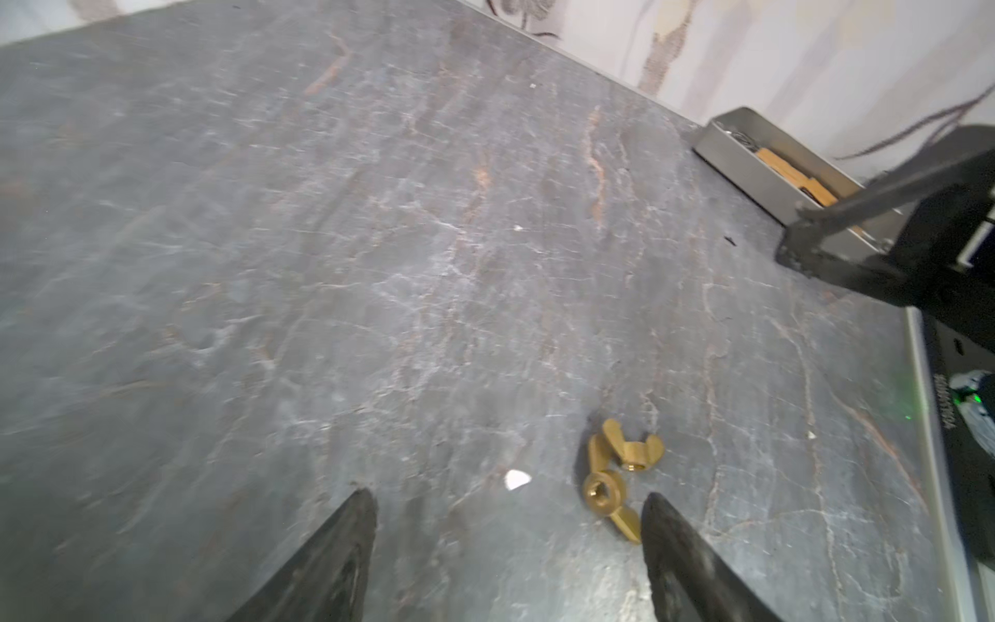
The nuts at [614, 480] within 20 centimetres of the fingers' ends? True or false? True.
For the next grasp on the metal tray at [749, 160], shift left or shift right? Right, no doubt.
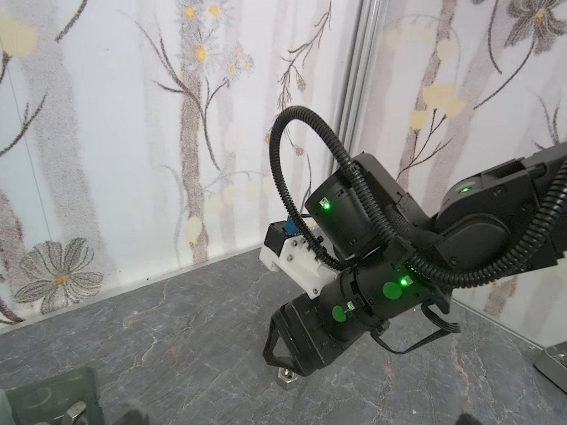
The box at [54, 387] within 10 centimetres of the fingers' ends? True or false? False.
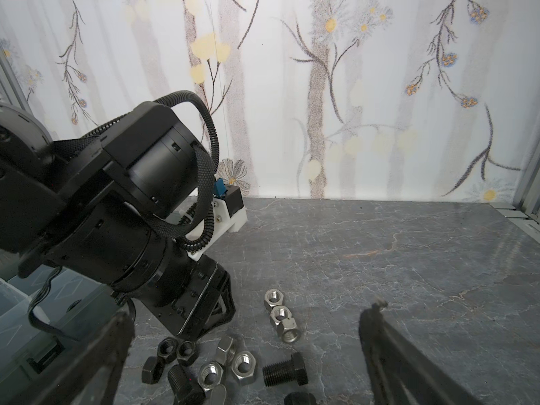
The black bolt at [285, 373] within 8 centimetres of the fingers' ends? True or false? False.
